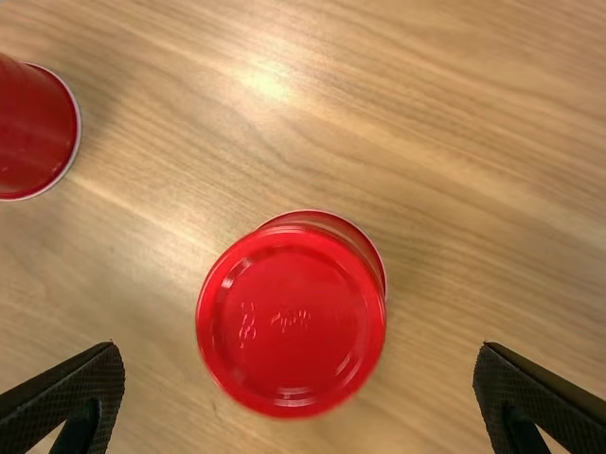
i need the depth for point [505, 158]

22.4 cm

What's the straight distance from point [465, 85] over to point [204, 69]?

16.7 cm

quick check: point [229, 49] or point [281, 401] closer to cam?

Point [281, 401]

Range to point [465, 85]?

22.7 cm

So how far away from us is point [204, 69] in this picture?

24.1 cm

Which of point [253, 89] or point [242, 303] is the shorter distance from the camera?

Point [242, 303]

